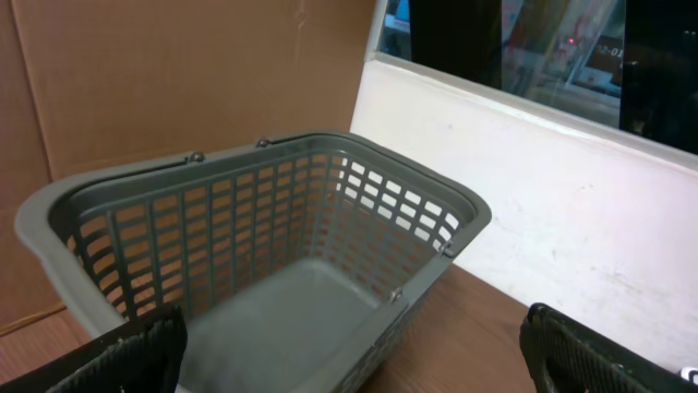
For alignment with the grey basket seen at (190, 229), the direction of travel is left.
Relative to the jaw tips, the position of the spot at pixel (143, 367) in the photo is lower.
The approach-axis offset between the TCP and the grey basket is 30 centimetres.
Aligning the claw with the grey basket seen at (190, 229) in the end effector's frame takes 20 centimetres to the left and 16 centimetres down.
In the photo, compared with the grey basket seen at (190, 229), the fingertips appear lower.
